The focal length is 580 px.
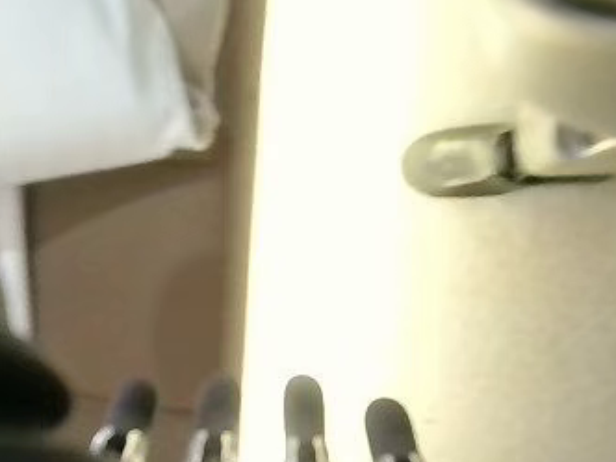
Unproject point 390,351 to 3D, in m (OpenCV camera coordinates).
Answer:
(0.086, 0.131, 0.635)

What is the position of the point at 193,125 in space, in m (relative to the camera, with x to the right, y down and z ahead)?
(-0.082, -0.075, 0.409)

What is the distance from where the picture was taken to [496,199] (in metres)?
0.620

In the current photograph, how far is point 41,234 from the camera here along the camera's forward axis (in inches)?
18.73

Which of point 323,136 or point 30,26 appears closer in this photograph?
point 30,26

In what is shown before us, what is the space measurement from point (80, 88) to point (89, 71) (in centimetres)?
1.1

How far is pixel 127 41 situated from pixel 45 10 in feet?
0.159

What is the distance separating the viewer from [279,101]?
0.641 metres

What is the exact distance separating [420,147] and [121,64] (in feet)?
1.128

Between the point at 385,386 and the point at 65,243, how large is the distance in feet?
1.184

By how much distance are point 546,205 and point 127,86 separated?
0.427 m

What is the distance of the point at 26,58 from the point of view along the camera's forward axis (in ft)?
1.084

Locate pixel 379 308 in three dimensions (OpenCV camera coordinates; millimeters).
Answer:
(75, 85, 639)

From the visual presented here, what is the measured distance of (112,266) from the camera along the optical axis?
0.477 metres

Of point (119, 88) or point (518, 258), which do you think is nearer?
point (119, 88)

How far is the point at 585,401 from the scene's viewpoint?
23.50 inches

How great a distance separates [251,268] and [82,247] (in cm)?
16.1

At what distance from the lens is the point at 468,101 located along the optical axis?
62.4 cm

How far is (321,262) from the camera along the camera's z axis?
64.5 centimetres

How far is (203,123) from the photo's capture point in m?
0.424

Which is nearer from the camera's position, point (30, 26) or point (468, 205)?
point (30, 26)
